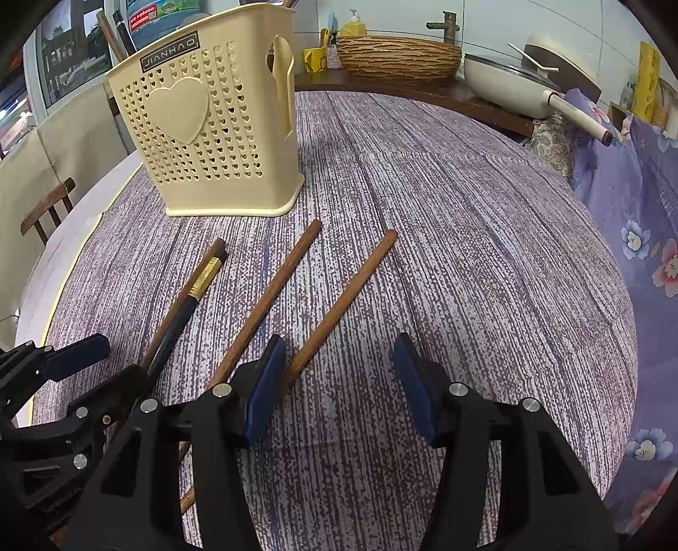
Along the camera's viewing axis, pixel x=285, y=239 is 0.18 meters out.
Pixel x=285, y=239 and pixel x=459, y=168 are 0.20 meters apart.
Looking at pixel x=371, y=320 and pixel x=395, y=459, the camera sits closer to pixel x=395, y=459.
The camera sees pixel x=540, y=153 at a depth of 0.46 meters.
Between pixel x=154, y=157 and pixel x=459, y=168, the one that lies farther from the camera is pixel x=459, y=168.
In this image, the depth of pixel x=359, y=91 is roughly 0.55 meters.
